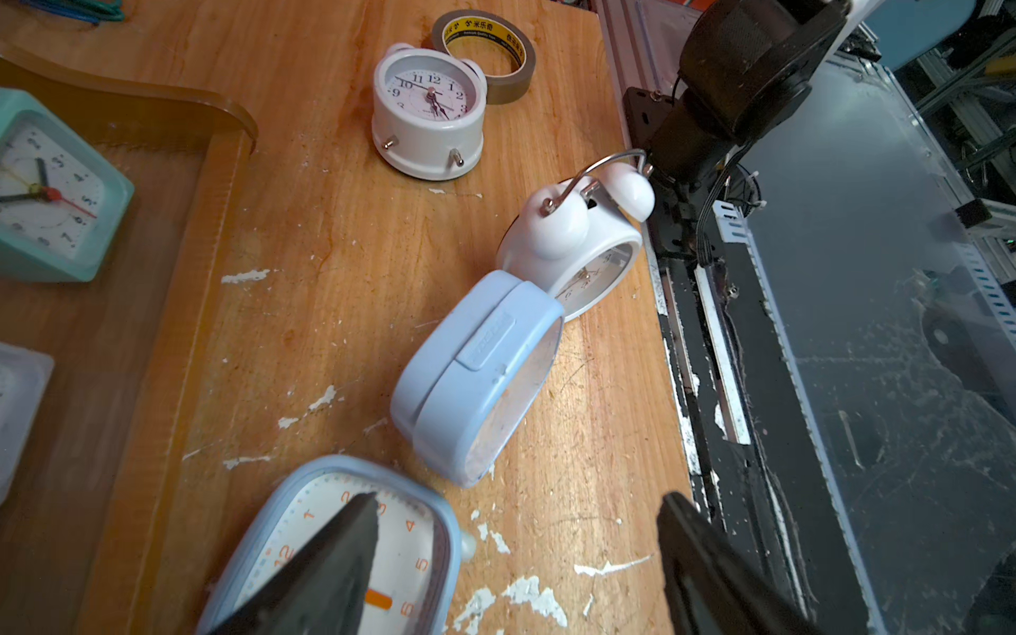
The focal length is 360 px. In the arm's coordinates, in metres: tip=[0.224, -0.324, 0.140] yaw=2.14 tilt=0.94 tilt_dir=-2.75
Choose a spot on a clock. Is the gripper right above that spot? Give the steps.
Clock: pixel (428, 87)
Where the gripper would land: (464, 500)
Offset right in the image ≈ -0.045 m
Offset up in the image ≈ 0.259 m
Image right, in the arm's axes = (cos(yaw), sin(yaw)) = (cos(2.14), sin(2.14)) = (-0.539, 0.842)
Image up, in the arm's axes = (-sin(yaw), cos(yaw)) = (-0.842, -0.539)
Move = offset right × image right + offset up × image up = -0.045 × (-0.539, 0.842) + 0.259 × (-0.842, -0.539) = (-0.194, -0.177) m
Target = tip + move = (0.224, -0.324) + (-0.194, -0.177) = (0.030, -0.501) m
Length of the move = √((-0.194)² + (-0.177)²) = 0.263 m
Lined up (within 0.02 m)? 0.263 ≥ 0.02, so no
